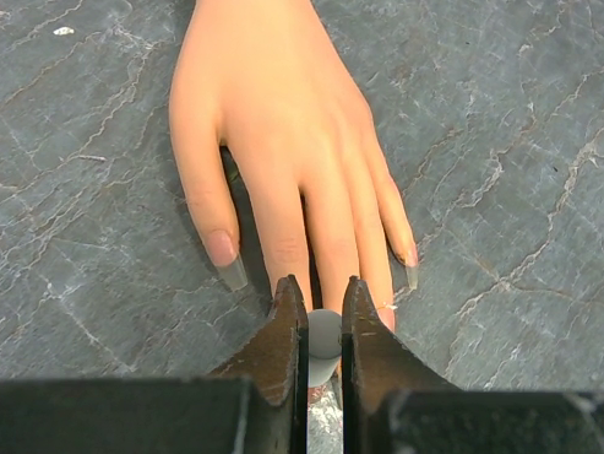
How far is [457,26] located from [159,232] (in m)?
0.20

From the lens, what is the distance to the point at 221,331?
0.606ft

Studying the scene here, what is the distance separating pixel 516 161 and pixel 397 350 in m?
0.19

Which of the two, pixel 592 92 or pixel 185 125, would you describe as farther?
pixel 592 92

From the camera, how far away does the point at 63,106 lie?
208 mm

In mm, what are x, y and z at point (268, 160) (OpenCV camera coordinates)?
(-12, -25, 183)

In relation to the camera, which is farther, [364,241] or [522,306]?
[522,306]

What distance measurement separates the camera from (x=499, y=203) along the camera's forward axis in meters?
0.23

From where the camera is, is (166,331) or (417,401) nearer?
(417,401)

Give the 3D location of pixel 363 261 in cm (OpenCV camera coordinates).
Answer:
(2.5, 1.4, 19.2)

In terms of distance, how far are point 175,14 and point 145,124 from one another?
6.4 cm

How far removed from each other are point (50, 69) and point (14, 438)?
215mm

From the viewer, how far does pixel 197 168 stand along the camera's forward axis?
7.32 inches

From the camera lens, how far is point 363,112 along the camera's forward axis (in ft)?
0.69

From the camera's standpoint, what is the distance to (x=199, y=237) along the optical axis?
0.20 meters

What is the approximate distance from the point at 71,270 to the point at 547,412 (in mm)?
182

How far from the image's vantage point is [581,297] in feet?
0.73

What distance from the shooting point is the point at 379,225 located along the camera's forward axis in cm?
19.9

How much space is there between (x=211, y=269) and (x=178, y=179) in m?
0.04

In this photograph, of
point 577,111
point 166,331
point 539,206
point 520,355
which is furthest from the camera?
point 577,111

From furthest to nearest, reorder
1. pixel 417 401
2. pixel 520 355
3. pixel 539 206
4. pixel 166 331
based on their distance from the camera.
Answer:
pixel 539 206 > pixel 520 355 > pixel 166 331 > pixel 417 401

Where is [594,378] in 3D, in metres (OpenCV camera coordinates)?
(0.133, 0.069, 0.207)

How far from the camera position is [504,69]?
270mm
